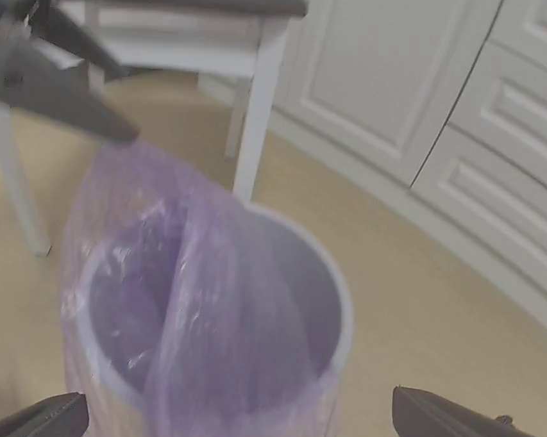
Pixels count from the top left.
Operator: Calculate the distance from pixel (x=442, y=386) to pixel (x=403, y=18). I need it in metres. Return JSON.
Robot: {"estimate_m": 0.689}
Operator: Estimate how far pixel (x=448, y=231) lies from pixel (x=224, y=114) in the physical scene. I need it in metres. Return JSON.
Robot: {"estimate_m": 0.724}
Operator: What depth would a depth sensor at the camera report for pixel (x=224, y=114)? I need it in metres. Return JSON.
Robot: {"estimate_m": 1.022}
Operator: Pixel (x=388, y=286) is how far from pixel (x=510, y=228)? I need it in metres. Return JSON.
Robot: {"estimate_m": 0.299}
Operator: what is distance of pixel (x=403, y=18) to the camera
I need it in metres. Return JSON.
Robot: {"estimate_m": 0.605}
Operator: Could you estimate how far pixel (x=366, y=277) is from the camera? I need it in metres. Return JSON.
Robot: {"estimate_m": 0.642}
